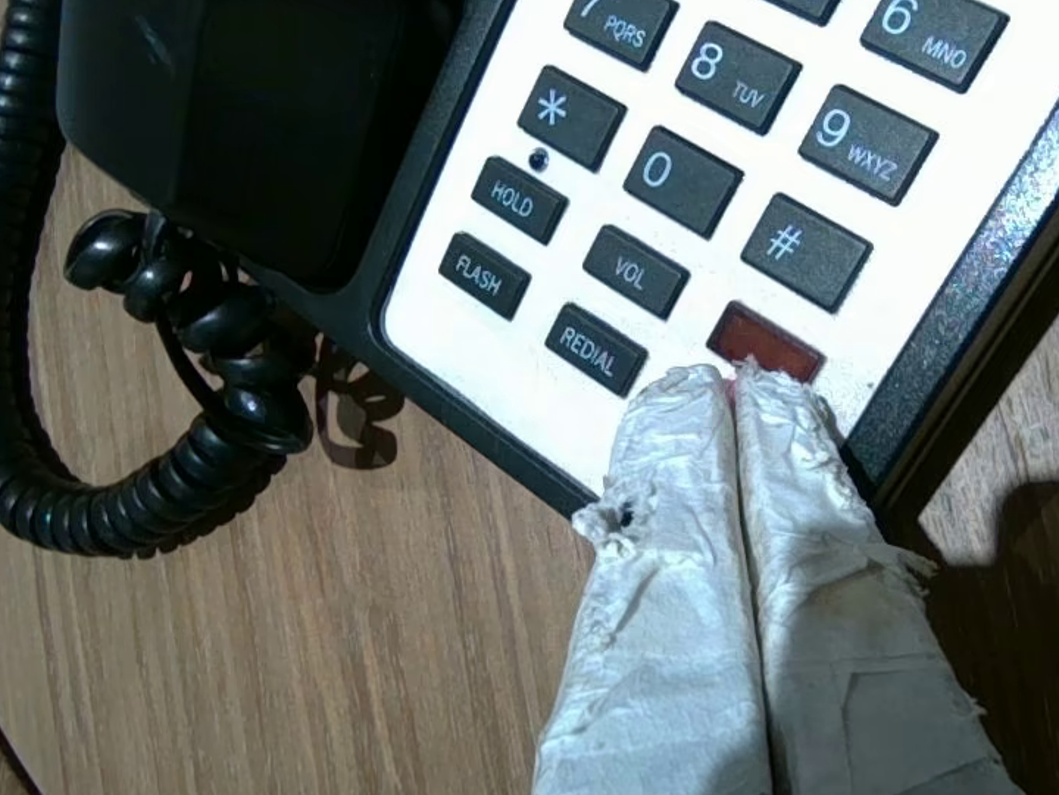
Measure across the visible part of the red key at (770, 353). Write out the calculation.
Real span ≈ 1.5 cm
Opposite edges: (717, 322), (813, 378)
Span in pixels = √((813 - 717)² + (378 - 322)²) = 111 px
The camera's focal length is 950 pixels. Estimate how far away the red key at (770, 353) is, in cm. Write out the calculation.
Distance from the camera = focal length · real span / span in pixels = 950 · 1.5 / 111 = 12.8 cm
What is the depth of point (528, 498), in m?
0.177
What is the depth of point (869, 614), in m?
0.086
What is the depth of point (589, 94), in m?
0.132
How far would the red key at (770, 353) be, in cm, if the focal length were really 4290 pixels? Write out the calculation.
Distance from the camera = focal length · real span / span in pixels = 4290 · 1.5 / 111 = 58.0 cm
